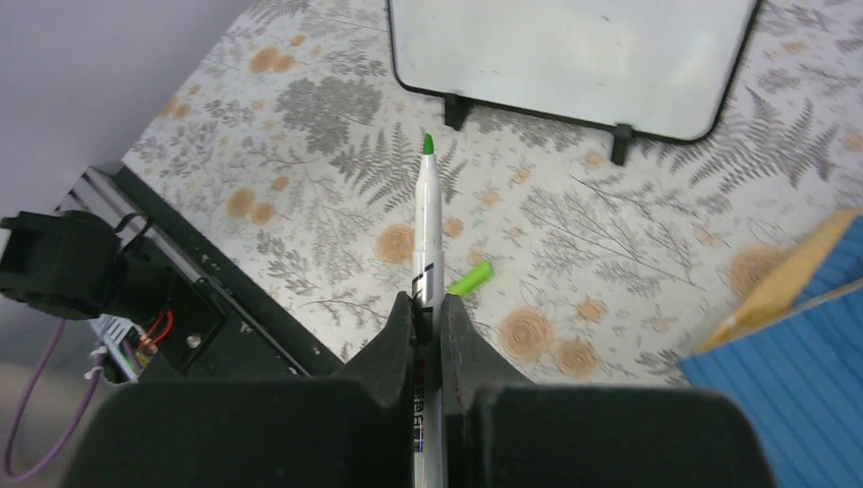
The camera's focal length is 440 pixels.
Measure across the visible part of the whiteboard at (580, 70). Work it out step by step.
Real size ≈ 28.9 cm
Endpoints: (395, 70), (732, 70)
Apparent size = 732 − 395 = 337 px
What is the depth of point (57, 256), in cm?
36.6
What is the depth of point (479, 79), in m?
0.40
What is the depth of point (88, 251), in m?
0.38
